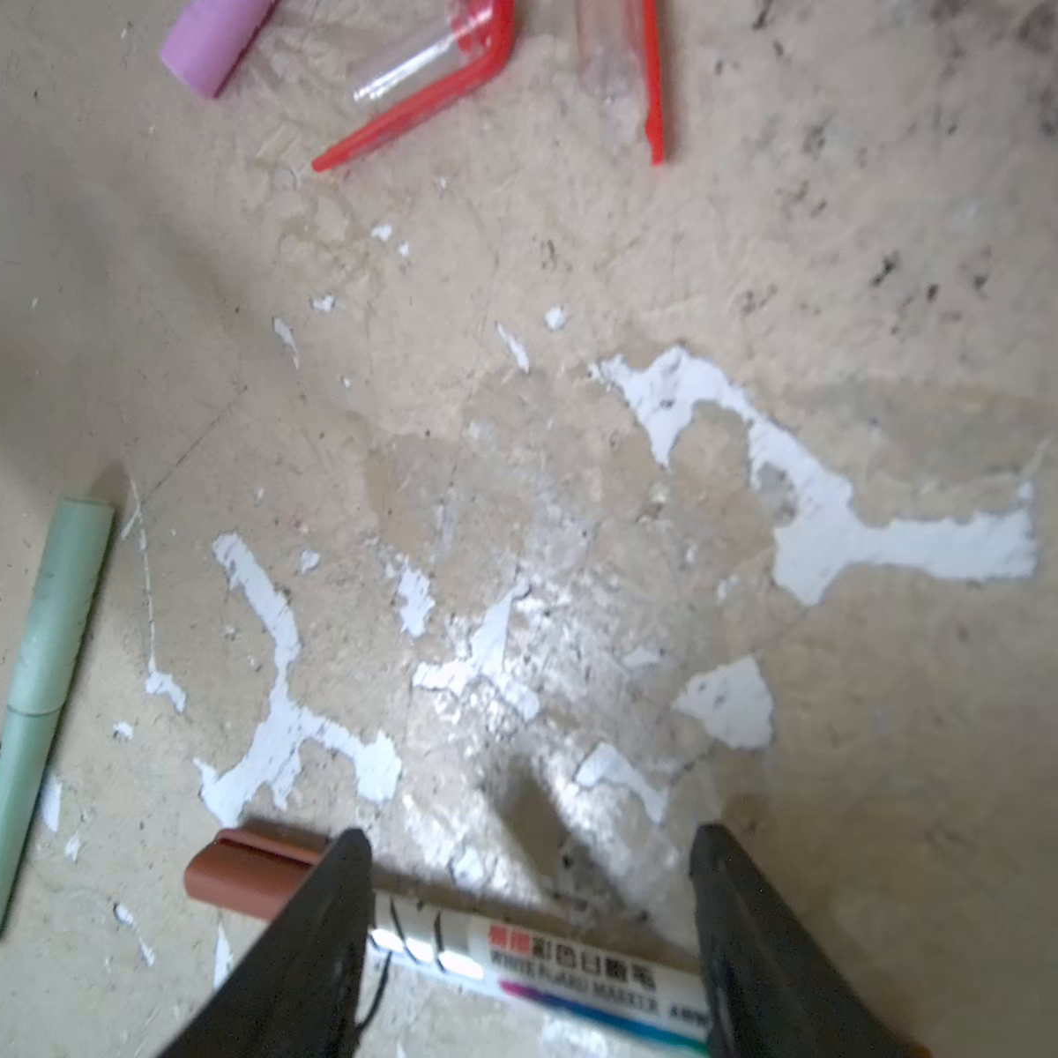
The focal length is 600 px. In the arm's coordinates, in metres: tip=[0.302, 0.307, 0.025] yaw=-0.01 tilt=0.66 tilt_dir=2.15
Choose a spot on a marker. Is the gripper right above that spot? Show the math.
Marker: pixel (552, 958)
Where the gripper would land: (560, 830)
Offset right in the picture ≈ -0.001 m
Offset up in the picture ≈ -0.020 m
Picture right, in the arm's axes = (cos(yaw), sin(yaw)) = (cos(-0.01), sin(-0.01)) = (1.000, -0.010)
Picture up, in the arm's axes = (-sin(yaw), cos(yaw)) = (0.010, 1.000)
Move = offset right × picture right + offset up × picture up = -0.001 × (1.000, -0.010) + (-0.020) × (0.010, 1.000) = (-0.001, -0.020) m
Goal = tip + move = (0.302, 0.307) + (-0.001, -0.020) = (0.301, 0.287) m
Length of the move = √((-0.001)² + (-0.020)²) = 0.02002 m
Lined up (within 0.02 m)? 0.02002 ≥ 0.02, so no
